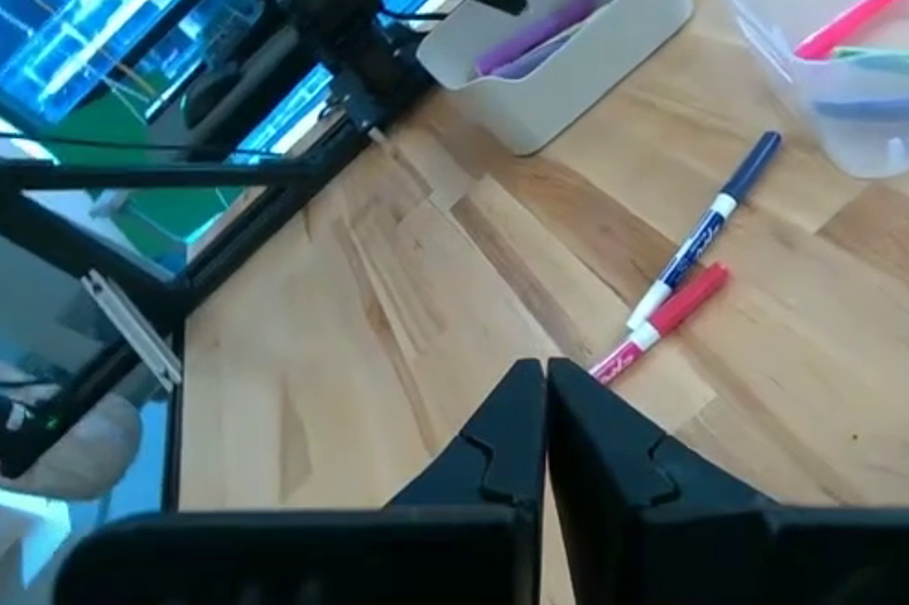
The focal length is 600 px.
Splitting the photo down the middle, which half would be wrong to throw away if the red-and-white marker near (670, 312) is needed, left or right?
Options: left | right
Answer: right
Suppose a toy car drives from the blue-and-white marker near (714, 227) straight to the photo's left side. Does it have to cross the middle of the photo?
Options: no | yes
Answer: yes
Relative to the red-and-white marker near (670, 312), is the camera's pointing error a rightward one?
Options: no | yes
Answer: no
